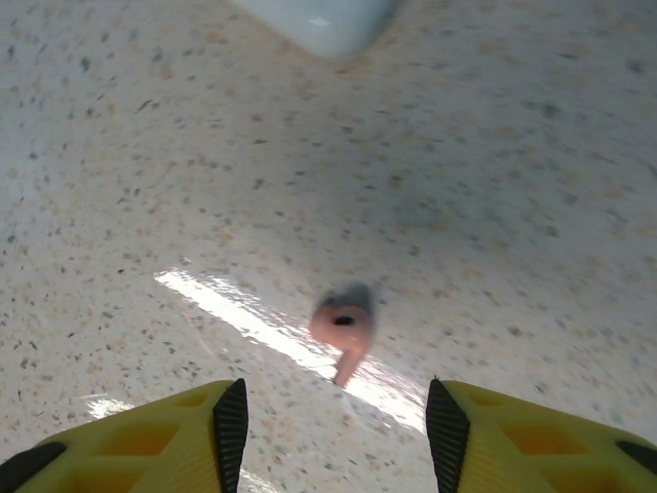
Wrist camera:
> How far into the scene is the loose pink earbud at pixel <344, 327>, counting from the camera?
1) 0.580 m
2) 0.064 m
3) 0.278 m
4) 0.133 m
4
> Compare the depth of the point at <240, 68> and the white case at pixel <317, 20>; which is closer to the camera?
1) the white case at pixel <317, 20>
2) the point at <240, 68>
1
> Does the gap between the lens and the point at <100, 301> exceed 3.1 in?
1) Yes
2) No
1
